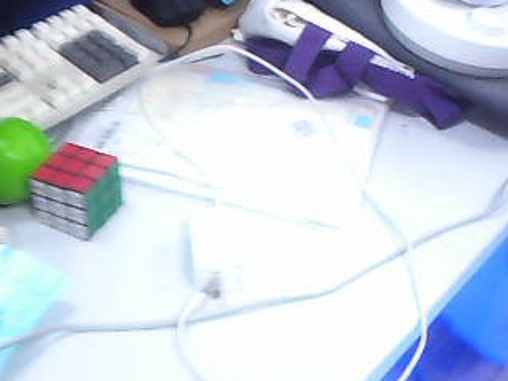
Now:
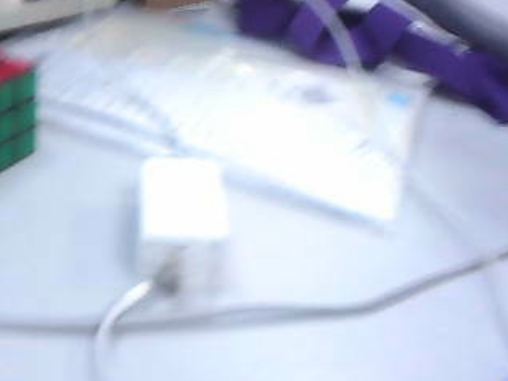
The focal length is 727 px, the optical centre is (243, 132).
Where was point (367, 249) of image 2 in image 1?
[335, 248]
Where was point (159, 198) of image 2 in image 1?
[203, 239]
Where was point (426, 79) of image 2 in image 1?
[385, 99]
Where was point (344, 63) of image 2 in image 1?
[323, 97]
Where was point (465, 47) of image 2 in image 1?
[410, 73]
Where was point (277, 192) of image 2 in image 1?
[278, 213]
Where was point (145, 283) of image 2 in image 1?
[200, 294]
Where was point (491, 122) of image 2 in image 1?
[432, 129]
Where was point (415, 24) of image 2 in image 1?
[373, 60]
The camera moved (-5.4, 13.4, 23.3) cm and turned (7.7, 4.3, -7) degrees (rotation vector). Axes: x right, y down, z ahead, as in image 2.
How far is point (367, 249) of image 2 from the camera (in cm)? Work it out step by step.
Same point in image 1: (335, 248)
Lens distortion: small
Corrected for the turn = (335, 248) rotated by (-7.7, -4.3, 7) degrees = (261, 357)
Disparity in y = 357 - 249 = 108 px
Pixels from centre = 357 - 132 = 225 px
Depth = (focal length * move down - pixels from centre * move ahead) / disparity = (727 * 13.4 - 225 * 23.3) / 108 = (9741.8 - 5242.5) / 108 = 4499.3 / 108 = 41.7 cm
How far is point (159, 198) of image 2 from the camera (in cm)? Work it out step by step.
Same point in image 1: (203, 239)
Lens distortion: small
Corrected for the turn = (203, 239) rotated by (-7.7, -4.3, 7) degrees = (127, 333)
Disparity in y = 333 - 198 = 135 px
Pixels from centre = 333 - 132 = 201 px
Depth = (focal length * move down - pixels from centre * move ahead) / disparity = (727 * 13.4 - 201 * 23.3) / 135 = (9741.8 - 4683.3) / 135 = 5058.5 / 135 = 37.5 cm
